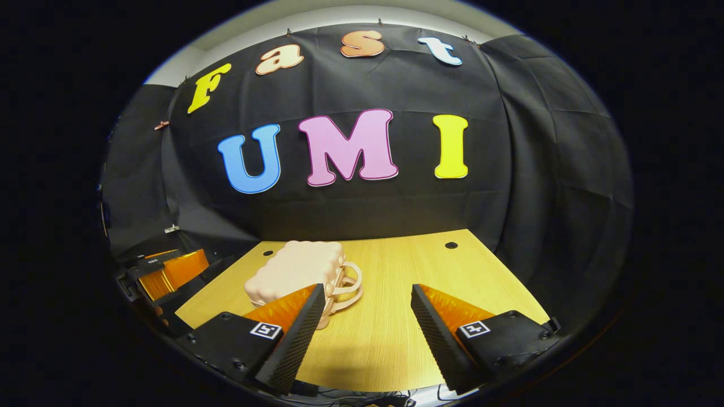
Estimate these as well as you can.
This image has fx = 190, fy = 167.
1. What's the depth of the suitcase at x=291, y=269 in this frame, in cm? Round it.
42 cm
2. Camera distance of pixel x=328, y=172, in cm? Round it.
67 cm
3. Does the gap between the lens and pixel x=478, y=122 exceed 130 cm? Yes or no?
no
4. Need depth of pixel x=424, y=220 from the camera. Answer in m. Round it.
0.78 m
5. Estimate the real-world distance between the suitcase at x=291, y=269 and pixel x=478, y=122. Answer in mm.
950 mm
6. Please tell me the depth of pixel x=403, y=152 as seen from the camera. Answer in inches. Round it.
26 in
